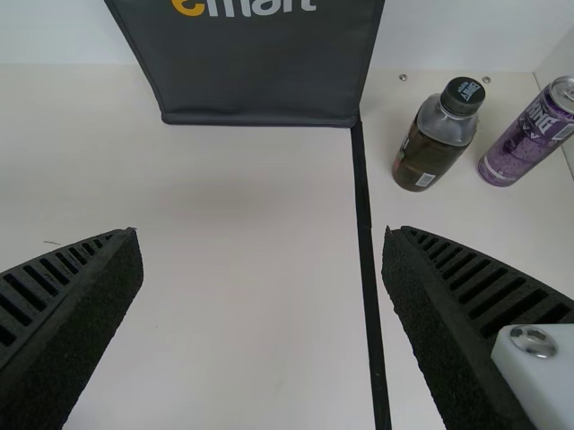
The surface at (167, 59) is 0.12 m above the table.
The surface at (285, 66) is 0.11 m above the table.
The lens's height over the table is 0.43 m.
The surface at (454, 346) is 0.36 m above the table.
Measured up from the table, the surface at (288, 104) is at 0.04 m.
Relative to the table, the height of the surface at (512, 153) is 0.07 m.
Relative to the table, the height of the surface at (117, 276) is 0.34 m.
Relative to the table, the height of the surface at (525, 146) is 0.09 m.
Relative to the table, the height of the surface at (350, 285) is 0.00 m.
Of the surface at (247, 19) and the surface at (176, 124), the surface at (176, 124) is lower.
